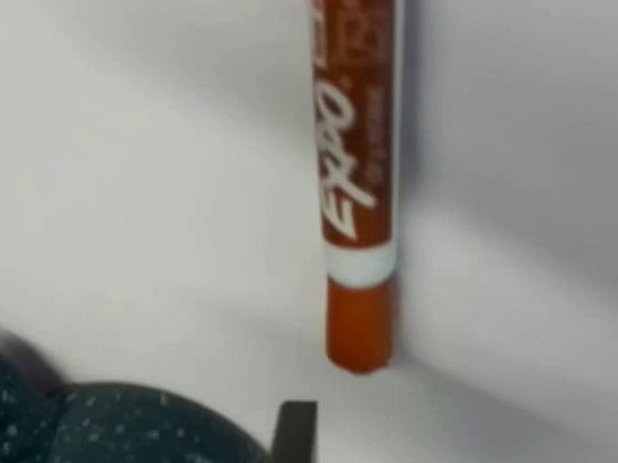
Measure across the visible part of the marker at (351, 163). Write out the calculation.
Physical size ≈ 1.6 cm
Edge pixels: (317, 163), (396, 163)
Apparent size = 396 − 317 = 79 px
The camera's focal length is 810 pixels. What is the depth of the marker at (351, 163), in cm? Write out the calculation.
Distance = focal length × physical size ÷ apparent size = 810 × 1.6 ÷ 79 = 16.4 cm
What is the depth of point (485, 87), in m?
0.164
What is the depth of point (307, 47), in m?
0.165
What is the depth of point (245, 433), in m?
0.233
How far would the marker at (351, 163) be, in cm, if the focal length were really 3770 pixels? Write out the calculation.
Distance = focal length × physical size ÷ apparent size = 3770 × 1.6 ÷ 79 = 76.4 cm
